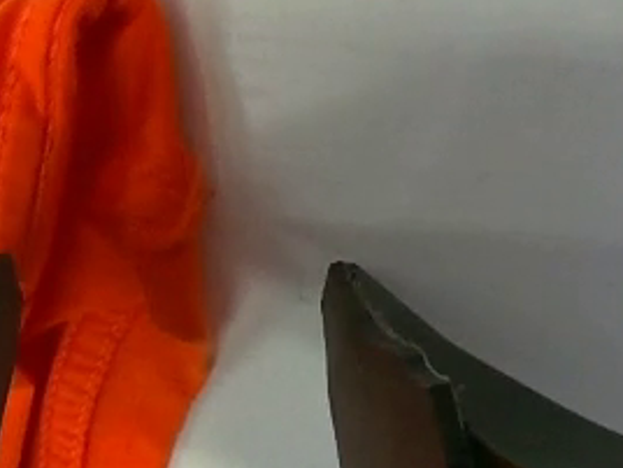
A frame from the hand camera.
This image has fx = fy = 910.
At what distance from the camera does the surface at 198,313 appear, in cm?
16.8
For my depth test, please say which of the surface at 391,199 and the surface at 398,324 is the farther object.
surface at 391,199
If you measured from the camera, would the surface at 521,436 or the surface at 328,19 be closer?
surface at 521,436
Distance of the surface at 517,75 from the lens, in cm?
12.7
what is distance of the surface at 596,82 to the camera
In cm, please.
12.3
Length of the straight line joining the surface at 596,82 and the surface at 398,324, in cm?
4.1
